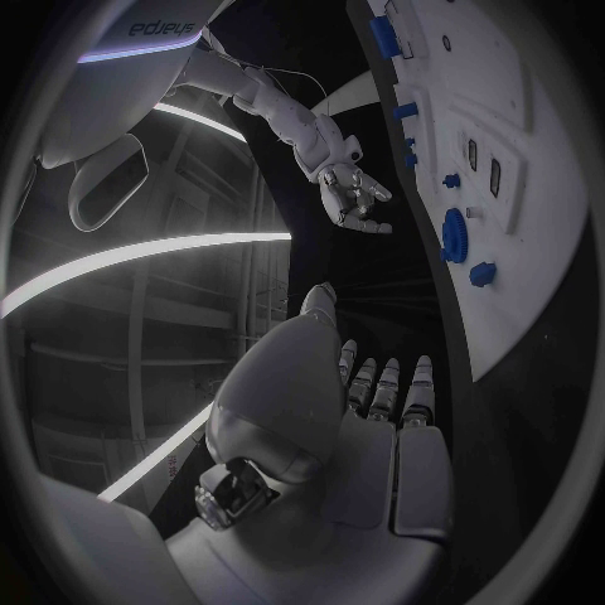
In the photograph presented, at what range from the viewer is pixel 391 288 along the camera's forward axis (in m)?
1.02

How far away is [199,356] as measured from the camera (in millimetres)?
2134

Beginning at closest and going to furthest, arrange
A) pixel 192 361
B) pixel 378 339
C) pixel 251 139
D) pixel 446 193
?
1. pixel 446 193
2. pixel 378 339
3. pixel 251 139
4. pixel 192 361

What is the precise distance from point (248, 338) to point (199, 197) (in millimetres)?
1799

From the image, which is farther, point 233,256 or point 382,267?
point 233,256

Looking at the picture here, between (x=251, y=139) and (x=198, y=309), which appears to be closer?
(x=251, y=139)

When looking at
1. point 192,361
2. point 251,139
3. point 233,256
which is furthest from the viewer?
point 233,256

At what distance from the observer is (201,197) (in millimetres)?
2084

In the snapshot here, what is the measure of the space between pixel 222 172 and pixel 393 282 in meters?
2.88

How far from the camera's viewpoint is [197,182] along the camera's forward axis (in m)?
2.07

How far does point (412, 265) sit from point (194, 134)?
10.873 ft

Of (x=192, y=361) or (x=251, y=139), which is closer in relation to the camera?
(x=251, y=139)

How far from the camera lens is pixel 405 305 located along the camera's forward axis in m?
0.90

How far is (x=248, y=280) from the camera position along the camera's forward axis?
221.7 centimetres

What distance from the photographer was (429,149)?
0.551 ft

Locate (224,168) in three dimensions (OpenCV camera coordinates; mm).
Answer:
(-1359, -1828, 2402)

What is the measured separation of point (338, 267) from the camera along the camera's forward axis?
4.279ft

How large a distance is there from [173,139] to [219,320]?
227.9 cm

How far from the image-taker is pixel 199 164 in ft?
6.64

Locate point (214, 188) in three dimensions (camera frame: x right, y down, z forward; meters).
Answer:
(-1.398, -1.422, 2.237)

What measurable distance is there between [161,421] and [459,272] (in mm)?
2941

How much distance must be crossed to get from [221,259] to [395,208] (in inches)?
89.58

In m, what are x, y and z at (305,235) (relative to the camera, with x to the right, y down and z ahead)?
(0.001, -0.516, 1.584)
